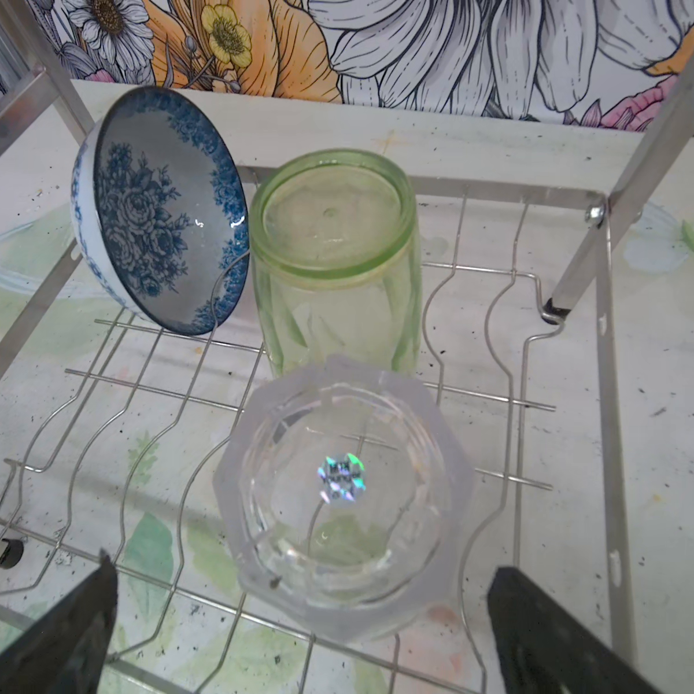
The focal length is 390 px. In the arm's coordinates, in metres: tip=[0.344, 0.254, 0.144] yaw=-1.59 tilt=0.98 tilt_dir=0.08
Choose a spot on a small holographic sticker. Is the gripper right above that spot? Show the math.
Small holographic sticker: at (340, 478)
Spot straight below the gripper: (299, 590)
Gap right in the picture ≈ 0.012 m
Gap up in the picture ≈ 0.024 m
Picture right, in the arm's axes = (cos(yaw), sin(yaw)) = (cos(-1.59), sin(-1.59)) = (-0.019, -1.000)
Picture up, in the arm's axes = (-sin(yaw), cos(yaw)) = (1.000, -0.019)
Move = gap right × picture right + gap up × picture up = 0.012 × (-0.019, -1.000) + 0.024 × (1.000, -0.019) = (0.024, -0.012) m
Target = tip + move = (0.344, 0.254) + (0.024, -0.012) = (0.368, 0.242) m
Length of the move = √(0.024² + (-0.012)²) = 0.027 m
Lined up (within 0.02 m)? 0.027 ≥ 0.02, so no
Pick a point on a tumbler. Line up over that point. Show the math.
Tumbler: at (337, 258)
Spot straight below the gripper: (299, 590)
Gap right in the picture ≈ 0.014 m
Gap up in the picture ≈ 0.092 m
Picture right, in the arm's axes = (cos(yaw), sin(yaw)) = (cos(-1.59), sin(-1.59)) = (-0.019, -1.000)
Picture up, in the arm's axes = (-sin(yaw), cos(yaw)) = (1.000, -0.019)
Move = gap right × picture right + gap up × picture up = 0.014 × (-0.019, -1.000) + 0.092 × (1.000, -0.019) = (0.092, -0.016) m
Target = tip + move = (0.344, 0.254) + (0.092, -0.016) = (0.436, 0.238) m
Length of the move = √(0.092² + (-0.016)²) = 0.093 m
Lined up before moving (within 0.02 m)? 0.093 ≥ 0.02, so no
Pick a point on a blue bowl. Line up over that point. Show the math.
Blue bowl: at (156, 210)
Spot straight below the gripper: (299, 590)
Gap right in the picture ≈ -0.099 m
Gap up in the picture ≈ 0.201 m
Picture right, in the arm's axes = (cos(yaw), sin(yaw)) = (cos(-1.59), sin(-1.59)) = (-0.019, -1.000)
Picture up, in the arm's axes = (-sin(yaw), cos(yaw)) = (1.000, -0.019)
Move = gap right × picture right + gap up × picture up = -0.099 × (-0.019, -1.000) + 0.201 × (1.000, -0.019) = (0.203, 0.095) m
Target = tip + move = (0.344, 0.254) + (0.203, 0.095) = (0.547, 0.349) m
Length of the move = √(0.203² + 0.095²) = 0.224 m
Lined up before moving (within 0.02 m)? 0.224 ≥ 0.02, so no
